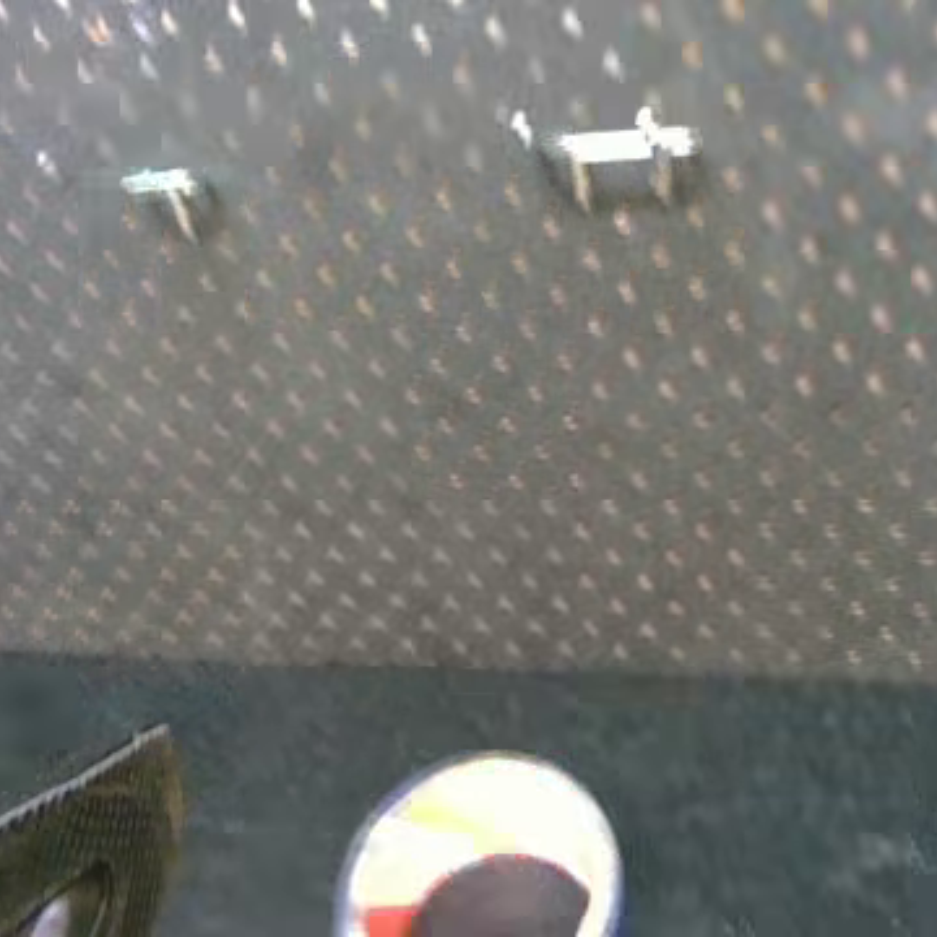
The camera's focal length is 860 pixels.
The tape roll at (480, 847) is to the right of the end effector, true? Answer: No.
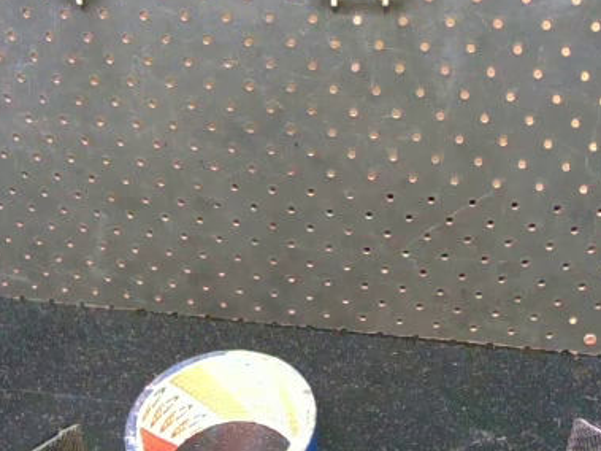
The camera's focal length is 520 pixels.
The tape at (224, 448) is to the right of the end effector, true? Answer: No.
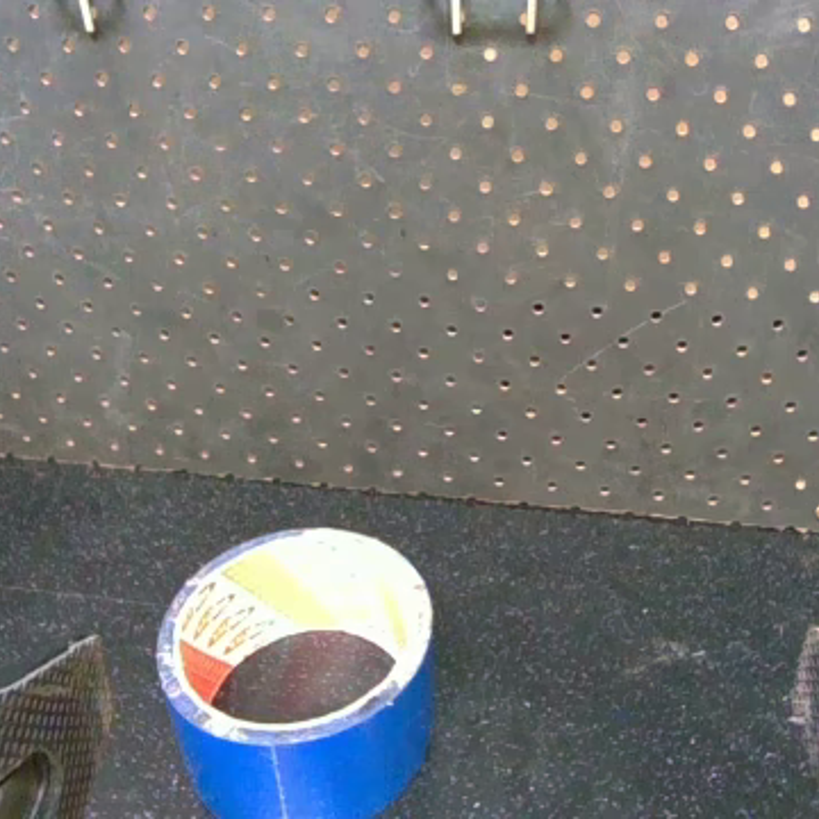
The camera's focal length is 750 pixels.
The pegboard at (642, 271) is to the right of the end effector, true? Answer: Yes.
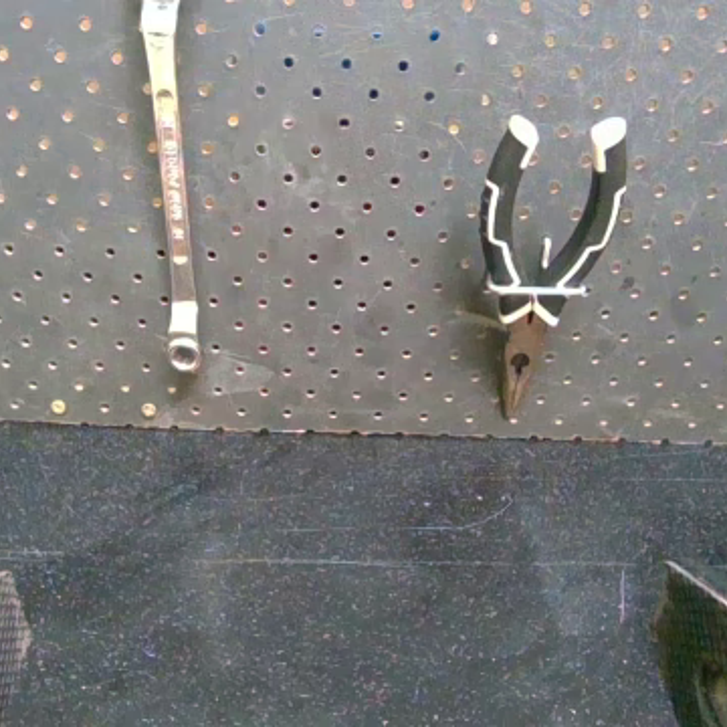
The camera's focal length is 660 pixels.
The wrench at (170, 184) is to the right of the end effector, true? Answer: No.
